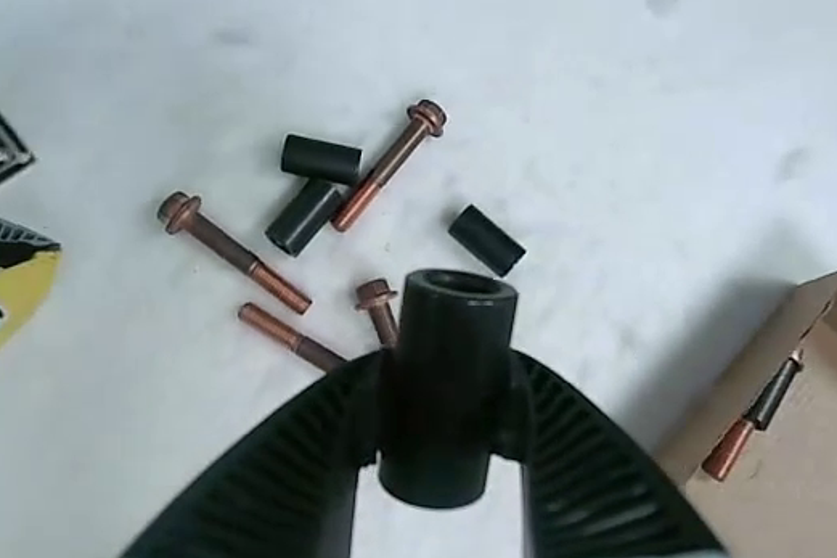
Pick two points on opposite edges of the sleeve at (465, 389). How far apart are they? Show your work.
Real size ~ 2.4 cm
Endpoints: (381, 387), (526, 392)
Apparent size = sqrt((526 - 381)**2 + (392 - 387)**2) = 145 px
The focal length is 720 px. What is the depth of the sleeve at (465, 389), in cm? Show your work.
Distance = focal length * real size / apparent size = 720 * 2.4 / 145 = 11.9 cm
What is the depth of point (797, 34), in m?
0.388
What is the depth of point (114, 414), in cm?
28.9
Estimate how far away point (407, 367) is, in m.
0.115
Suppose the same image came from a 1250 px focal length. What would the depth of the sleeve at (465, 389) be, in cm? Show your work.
Distance = focal length * real size / apparent size = 1250 * 2.4 / 145 = 20.7 cm
